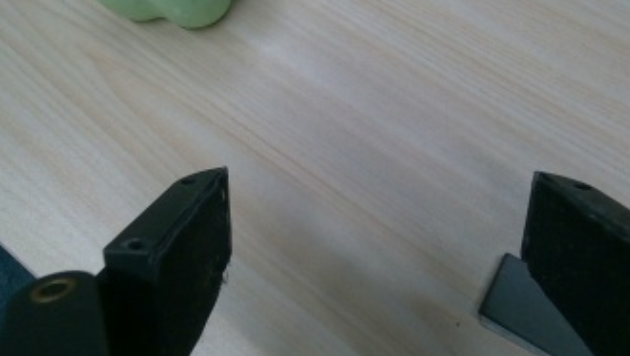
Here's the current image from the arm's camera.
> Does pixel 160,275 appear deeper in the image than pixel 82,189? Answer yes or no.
No.
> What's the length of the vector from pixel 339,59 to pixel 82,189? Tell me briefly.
Best guess: 10.1 cm.
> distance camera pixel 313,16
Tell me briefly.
It's 15.8 cm away.
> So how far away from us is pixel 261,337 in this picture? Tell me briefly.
Roughly 12.8 cm from the viewpoint.
